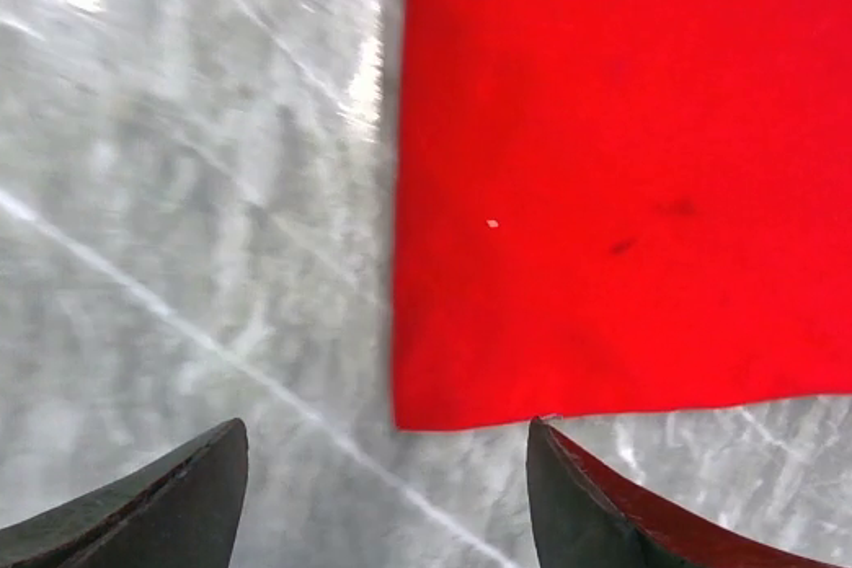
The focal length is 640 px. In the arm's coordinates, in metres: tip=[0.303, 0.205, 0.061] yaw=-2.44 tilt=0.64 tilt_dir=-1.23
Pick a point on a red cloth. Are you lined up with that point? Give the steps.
Red cloth: pixel (656, 204)
Going straight down, the gripper lands at: (347, 371)
Gap right in the picture ≈ 0.099 m
Gap up in the picture ≈ 0.049 m
Picture right, in the arm's axes = (cos(yaw), sin(yaw)) = (cos(-2.44), sin(-2.44)) = (-0.764, -0.645)
Picture up, in the arm's axes = (-sin(yaw), cos(yaw)) = (0.645, -0.764)
Move = gap right * picture right + gap up * picture up = 0.099 * (-0.764, -0.645) + 0.049 * (0.645, -0.764) = (-0.044, -0.101) m
Target = tip + move = (0.303, 0.205) + (-0.044, -0.101) = (0.259, 0.104) m
Distance to move = sqrt((-0.044)^2 + (-0.101)^2) = 0.110 m
Lined up (within 0.02 m)? 0.110 >= 0.02, so no
